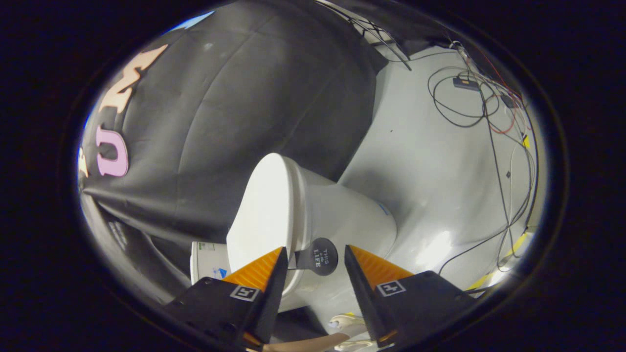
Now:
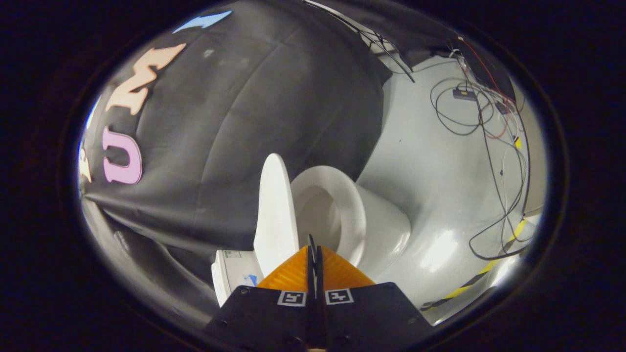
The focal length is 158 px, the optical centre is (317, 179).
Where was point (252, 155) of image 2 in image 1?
[223, 145]
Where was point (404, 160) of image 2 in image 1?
[393, 155]
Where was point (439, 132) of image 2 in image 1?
[437, 123]
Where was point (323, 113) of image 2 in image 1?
[300, 100]
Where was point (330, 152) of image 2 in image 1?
[310, 143]
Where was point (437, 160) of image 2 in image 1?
[432, 158]
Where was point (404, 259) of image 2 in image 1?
hidden
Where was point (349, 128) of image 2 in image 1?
[332, 117]
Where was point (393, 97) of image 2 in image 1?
[387, 85]
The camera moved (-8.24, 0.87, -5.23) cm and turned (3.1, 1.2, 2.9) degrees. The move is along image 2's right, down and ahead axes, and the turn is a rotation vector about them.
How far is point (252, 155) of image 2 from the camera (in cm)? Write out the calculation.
Match in image 1: (223, 145)
Lens distortion: too large to triangulate
Depth ≈ 42.1 cm
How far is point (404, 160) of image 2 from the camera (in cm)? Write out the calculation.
Match in image 1: (393, 155)
Lens distortion: too large to triangulate
Depth ≈ 41.2 cm
